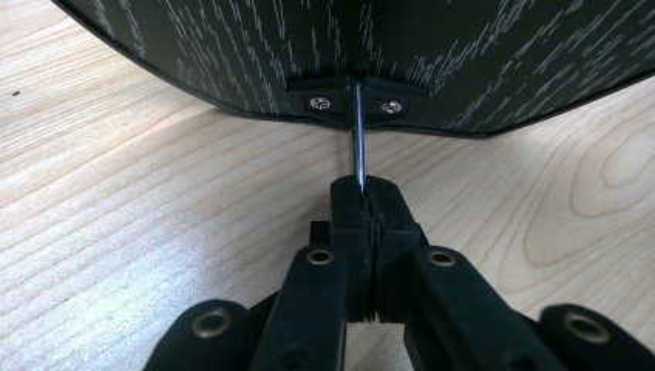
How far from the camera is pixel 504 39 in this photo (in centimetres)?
7.2

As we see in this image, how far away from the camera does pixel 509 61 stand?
0.078 metres

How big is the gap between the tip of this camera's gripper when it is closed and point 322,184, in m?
0.016

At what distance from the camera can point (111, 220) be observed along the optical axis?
0.361ft

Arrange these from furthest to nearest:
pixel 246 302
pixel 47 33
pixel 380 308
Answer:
pixel 47 33, pixel 246 302, pixel 380 308

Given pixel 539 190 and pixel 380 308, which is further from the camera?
pixel 539 190

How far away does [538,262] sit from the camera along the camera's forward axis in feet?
0.361

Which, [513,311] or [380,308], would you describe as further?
[380,308]

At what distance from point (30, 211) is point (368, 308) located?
0.114 metres

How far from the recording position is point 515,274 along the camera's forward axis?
10.8 cm

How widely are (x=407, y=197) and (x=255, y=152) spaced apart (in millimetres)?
59

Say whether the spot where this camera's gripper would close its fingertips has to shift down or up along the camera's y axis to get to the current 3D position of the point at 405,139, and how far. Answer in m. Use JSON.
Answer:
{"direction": "up", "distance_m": 0.026}

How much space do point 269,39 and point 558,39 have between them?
0.060 metres

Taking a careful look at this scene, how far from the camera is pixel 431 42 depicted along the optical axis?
84 mm

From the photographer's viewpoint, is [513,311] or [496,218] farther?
[496,218]

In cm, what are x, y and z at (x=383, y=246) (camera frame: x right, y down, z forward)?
(1.2, 1.3, 7.5)

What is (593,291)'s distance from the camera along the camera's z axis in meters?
0.106

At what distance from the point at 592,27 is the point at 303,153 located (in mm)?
90

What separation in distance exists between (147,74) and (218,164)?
0.199 feet

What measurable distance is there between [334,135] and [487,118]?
0.185 ft

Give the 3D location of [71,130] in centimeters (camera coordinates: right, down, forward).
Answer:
(-9.9, -2.1, 12.8)

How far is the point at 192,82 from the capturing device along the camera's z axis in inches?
3.74

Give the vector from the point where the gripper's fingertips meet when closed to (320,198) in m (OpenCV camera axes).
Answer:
(-0.012, -0.003, 0.005)

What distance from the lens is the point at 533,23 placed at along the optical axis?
64 millimetres

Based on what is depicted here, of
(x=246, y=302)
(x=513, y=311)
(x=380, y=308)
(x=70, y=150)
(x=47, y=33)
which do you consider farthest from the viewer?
(x=47, y=33)

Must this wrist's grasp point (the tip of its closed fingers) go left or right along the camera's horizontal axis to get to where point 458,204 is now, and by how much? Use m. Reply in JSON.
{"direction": "right", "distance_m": 0.037}

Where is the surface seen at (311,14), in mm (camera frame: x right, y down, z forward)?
(-3, -34, 67)
